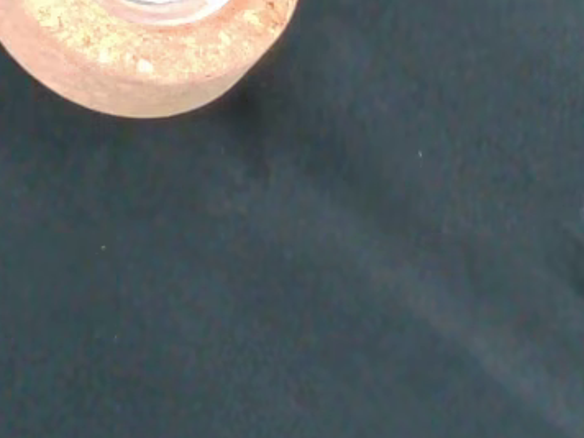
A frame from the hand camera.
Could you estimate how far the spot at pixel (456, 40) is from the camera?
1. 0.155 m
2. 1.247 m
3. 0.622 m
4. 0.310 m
4. 0.310 m
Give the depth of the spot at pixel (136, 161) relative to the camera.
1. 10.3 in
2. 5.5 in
1. 10.3 in
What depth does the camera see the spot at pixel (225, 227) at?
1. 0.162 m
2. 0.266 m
2. 0.266 m
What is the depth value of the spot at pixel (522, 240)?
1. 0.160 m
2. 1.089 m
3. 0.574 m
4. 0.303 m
4. 0.303 m
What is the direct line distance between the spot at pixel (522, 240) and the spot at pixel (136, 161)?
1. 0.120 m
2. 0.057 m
1. 0.120 m
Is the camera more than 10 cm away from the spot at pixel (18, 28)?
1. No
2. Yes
2. Yes
